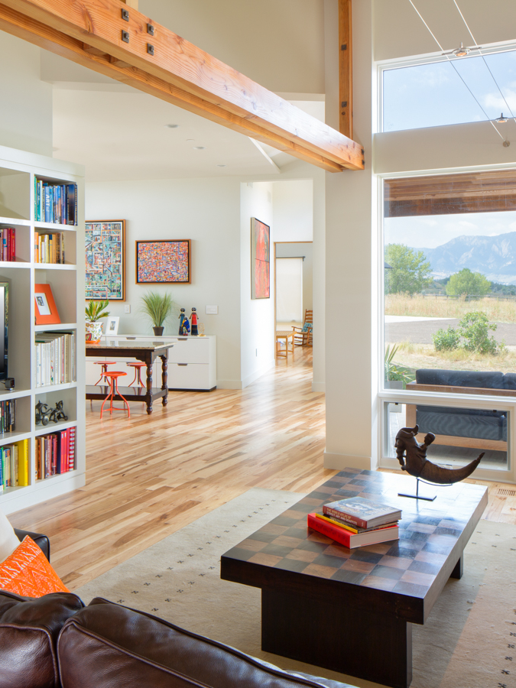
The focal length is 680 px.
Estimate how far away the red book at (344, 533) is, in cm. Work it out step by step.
Edges: (307, 525), (398, 538)
True size ≈ 35.0 cm
Size in pixels = √((398 - 307)² + (538 - 525)²) = 92 px
Depth = focal length · true size / size in pixels = 680 · 35.0 / 92 = 258.7 cm
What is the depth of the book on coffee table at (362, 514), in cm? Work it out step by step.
Edges: (322, 506), (401, 512)
True size ≈ 30.9 cm
Size in pixels = √((401 - 322)² + (512 - 506)²) = 79 px
Depth = focal length · true size / size in pixels = 680 · 30.9 / 79 = 266.0 cm
